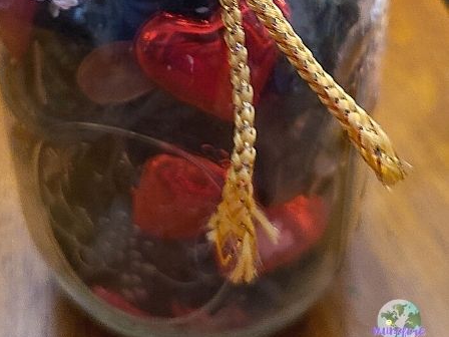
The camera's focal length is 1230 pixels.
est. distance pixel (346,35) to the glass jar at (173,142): 43 mm
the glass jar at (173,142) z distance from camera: 253 mm
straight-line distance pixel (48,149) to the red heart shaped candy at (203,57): 50 mm
